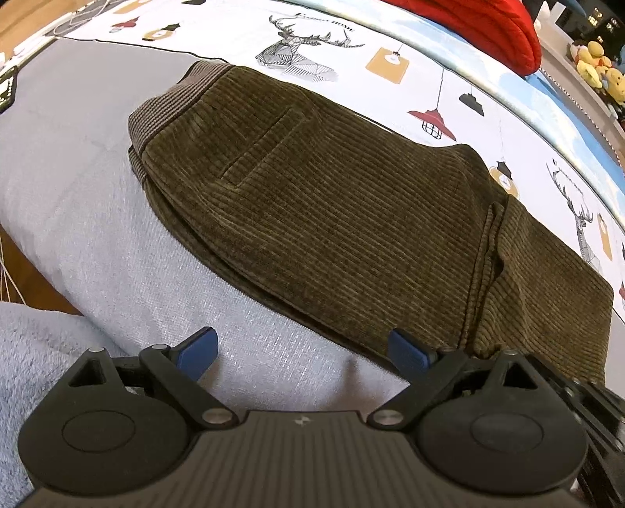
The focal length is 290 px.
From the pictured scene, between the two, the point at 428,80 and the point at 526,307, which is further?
the point at 428,80

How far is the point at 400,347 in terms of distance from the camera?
0.412ft

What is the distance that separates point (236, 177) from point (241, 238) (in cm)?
5.9

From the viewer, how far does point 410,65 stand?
417 mm

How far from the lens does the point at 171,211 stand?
216 mm

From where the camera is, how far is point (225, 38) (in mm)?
355

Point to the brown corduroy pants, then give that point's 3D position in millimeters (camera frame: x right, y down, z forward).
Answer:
(333,203), at (24, -49, 246)

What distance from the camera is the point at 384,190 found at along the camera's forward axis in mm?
262

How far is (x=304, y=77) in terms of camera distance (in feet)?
1.114

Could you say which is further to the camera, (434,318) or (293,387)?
(434,318)

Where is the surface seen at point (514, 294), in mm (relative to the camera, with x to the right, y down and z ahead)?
(215, 35, 241)

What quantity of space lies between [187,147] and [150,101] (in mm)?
60

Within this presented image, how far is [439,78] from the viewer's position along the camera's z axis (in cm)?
42.2

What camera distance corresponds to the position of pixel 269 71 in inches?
13.09

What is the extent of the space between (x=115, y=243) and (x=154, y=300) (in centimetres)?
6.6

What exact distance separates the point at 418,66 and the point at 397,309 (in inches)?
18.37

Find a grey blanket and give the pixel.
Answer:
(78, 164)

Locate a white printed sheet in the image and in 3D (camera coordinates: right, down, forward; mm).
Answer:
(390, 55), at (155, -375, 415)

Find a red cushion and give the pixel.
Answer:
(477, 27)

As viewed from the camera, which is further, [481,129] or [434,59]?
[434,59]

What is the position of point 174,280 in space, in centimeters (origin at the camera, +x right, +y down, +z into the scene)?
(-10.4, 1.5, 21.5)
